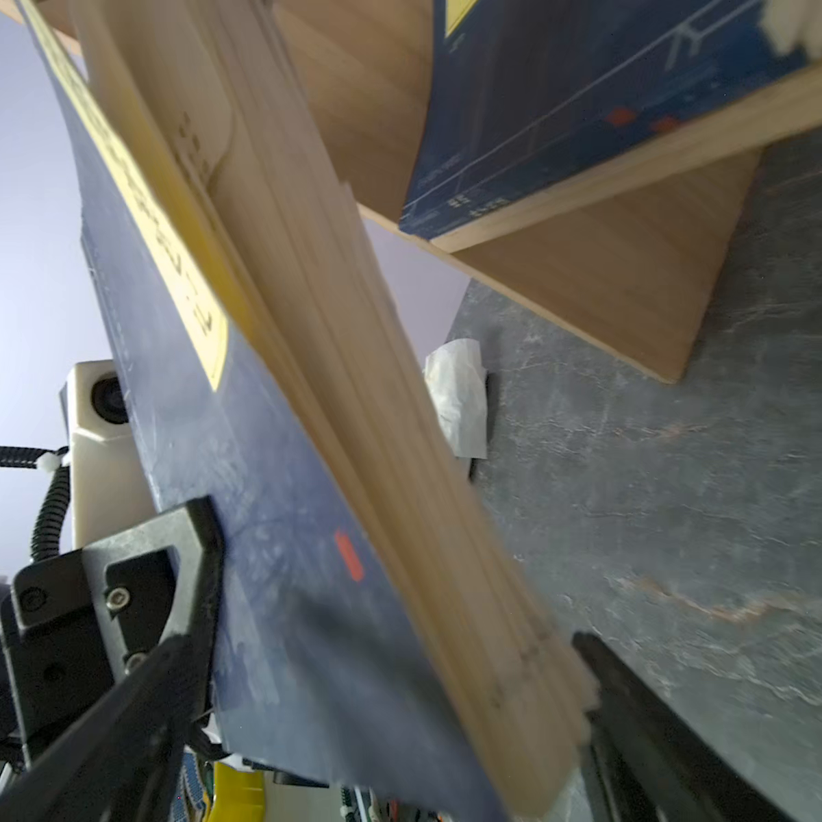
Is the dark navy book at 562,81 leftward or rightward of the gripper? right
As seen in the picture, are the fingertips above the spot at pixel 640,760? yes
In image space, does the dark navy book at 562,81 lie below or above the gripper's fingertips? above
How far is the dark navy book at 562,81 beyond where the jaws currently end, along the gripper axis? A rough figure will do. 10 centimetres
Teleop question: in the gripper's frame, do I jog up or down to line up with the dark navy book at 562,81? up
